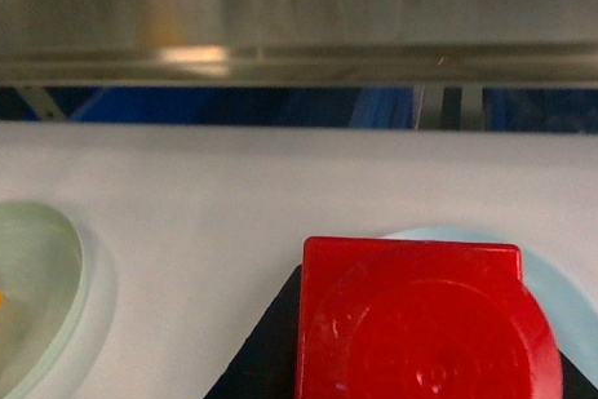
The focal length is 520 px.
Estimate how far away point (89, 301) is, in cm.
36.0
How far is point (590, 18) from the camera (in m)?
0.285
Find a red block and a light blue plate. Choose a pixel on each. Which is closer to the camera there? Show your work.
Red block: pixel (430, 363), depth ≈ 6.1 cm
Light blue plate: pixel (585, 341), depth ≈ 28.8 cm
Comparison: 6.1 < 28.8
Answer: red block
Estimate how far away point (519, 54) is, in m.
0.310
